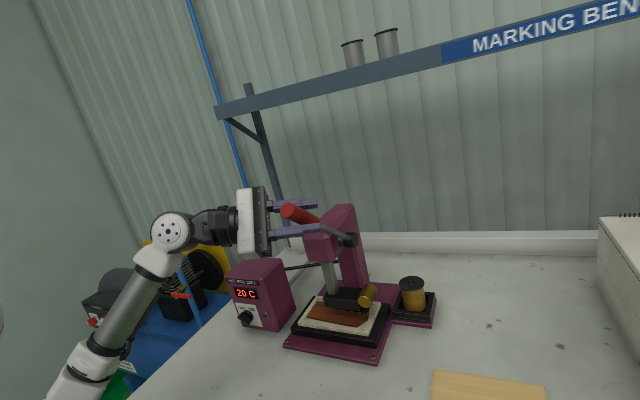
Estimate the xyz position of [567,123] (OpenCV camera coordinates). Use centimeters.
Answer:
(73.4, -22.7, 94.2)

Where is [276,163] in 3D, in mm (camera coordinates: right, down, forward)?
(-197, -166, 1443)

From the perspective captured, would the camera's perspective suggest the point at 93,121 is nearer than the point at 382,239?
No

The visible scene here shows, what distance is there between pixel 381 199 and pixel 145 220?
1592 mm

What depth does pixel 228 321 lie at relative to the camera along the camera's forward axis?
0.93m

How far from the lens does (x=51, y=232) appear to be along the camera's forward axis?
5.811ft

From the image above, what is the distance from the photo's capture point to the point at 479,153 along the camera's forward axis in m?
1.07

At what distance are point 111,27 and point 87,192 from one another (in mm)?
968

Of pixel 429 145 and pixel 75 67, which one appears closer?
pixel 429 145

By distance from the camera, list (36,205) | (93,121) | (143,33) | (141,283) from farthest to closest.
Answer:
(93,121) → (36,205) → (143,33) → (141,283)

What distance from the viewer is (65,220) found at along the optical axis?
72.14 inches

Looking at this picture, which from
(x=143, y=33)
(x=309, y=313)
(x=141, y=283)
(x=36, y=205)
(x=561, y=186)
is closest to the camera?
(x=141, y=283)

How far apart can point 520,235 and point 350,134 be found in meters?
0.67

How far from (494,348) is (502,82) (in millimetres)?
762

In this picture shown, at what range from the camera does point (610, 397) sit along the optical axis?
1.654 feet

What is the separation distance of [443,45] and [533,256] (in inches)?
24.74

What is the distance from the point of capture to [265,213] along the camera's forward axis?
51.2 cm

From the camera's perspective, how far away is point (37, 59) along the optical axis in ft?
5.78

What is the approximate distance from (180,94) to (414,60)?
1.24 metres

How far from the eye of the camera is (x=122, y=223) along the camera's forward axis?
211.2 centimetres

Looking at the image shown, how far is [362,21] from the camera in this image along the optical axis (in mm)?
1078

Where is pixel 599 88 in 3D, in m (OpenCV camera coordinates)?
(0.772, -0.308, 0.878)

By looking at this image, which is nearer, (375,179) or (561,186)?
(561,186)
